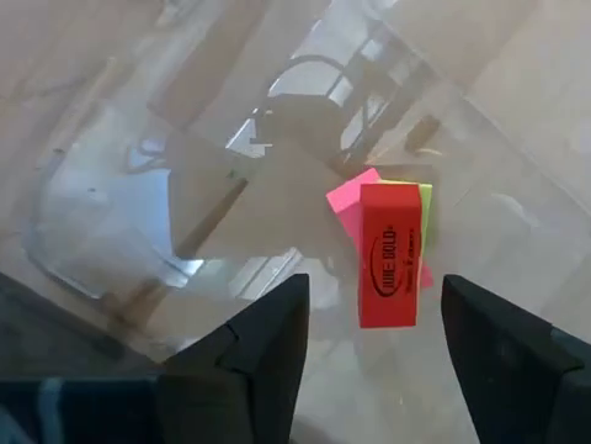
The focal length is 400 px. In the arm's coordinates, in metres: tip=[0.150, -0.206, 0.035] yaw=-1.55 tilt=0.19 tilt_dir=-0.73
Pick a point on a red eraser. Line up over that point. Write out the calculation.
Red eraser: pixel (389, 258)
Going straight down, the gripper lands at: (368, 269)
Gap right in the image ≈ 0.007 m
Gap up in the image ≈ 0.004 m
Image right, in the arm's axes = (cos(yaw), sin(yaw)) = (cos(-1.55), sin(-1.55)) = (0.021, -1.000)
Image up, in the arm's axes = (-sin(yaw), cos(yaw)) = (1.000, 0.021)
Move = gap right × image right + gap up × image up = 0.007 × (0.021, -1.000) + 0.004 × (1.000, 0.021) = (0.004, -0.007) m
Target = tip + move = (0.150, -0.206) + (0.004, -0.007) = (0.154, -0.213) m
Length of the move = √(0.004² + (-0.007)²) = 0.008 m
Lined up already (within 0.02 m)? 0.008 < 0.02, so yes
